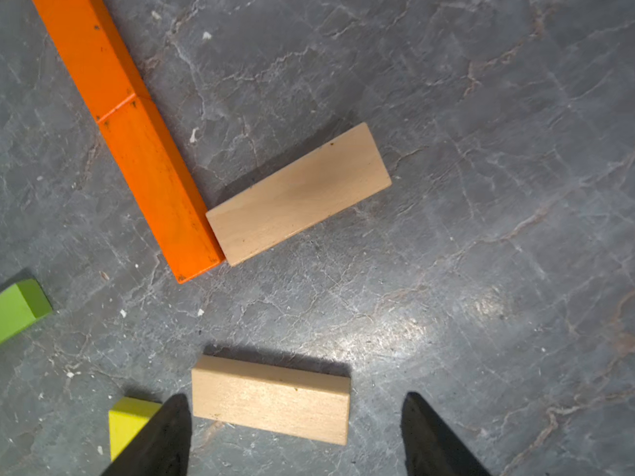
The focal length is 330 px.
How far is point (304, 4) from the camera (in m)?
0.162
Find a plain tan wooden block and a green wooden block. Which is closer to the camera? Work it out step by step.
Plain tan wooden block: at (280, 399), depth ≈ 18.2 cm
Green wooden block: at (19, 306), depth ≈ 21.0 cm
Compare the depths: 18.2 < 21.0
Answer: plain tan wooden block
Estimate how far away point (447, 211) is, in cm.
16.4
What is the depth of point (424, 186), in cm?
16.4
